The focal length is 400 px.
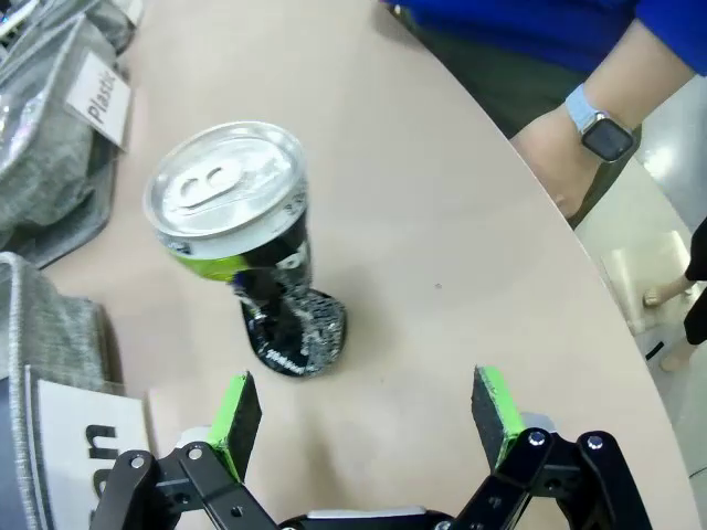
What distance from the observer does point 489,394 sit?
118 mm

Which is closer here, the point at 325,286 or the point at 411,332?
the point at 411,332

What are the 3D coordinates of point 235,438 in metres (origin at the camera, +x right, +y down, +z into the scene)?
(-0.036, 0.050, 0.110)

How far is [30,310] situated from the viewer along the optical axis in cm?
17.1

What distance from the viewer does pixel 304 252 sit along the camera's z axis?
133mm

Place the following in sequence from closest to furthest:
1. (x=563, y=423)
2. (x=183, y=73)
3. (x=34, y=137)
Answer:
(x=563, y=423) < (x=34, y=137) < (x=183, y=73)

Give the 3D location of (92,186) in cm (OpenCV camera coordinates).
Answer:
(-22.4, -7.5, 28.7)

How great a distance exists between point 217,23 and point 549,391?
0.53 metres

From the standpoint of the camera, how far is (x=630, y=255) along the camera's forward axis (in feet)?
3.63

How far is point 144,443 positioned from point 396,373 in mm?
155

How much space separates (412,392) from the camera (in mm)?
204

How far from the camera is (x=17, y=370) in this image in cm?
14.6

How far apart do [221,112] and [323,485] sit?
310mm

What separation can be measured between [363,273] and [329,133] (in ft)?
0.41

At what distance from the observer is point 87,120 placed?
0.28 meters

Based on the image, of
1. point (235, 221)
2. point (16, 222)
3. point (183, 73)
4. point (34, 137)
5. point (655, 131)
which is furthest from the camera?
point (655, 131)

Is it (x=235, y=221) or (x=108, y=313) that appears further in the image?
(x=108, y=313)

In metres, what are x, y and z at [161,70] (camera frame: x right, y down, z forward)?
(-0.226, -0.239, 0.393)

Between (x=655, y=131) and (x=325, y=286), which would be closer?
(x=325, y=286)

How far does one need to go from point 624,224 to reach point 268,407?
1378mm

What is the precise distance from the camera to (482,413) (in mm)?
127

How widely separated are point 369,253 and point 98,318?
7.51 inches

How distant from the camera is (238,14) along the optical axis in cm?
42.2
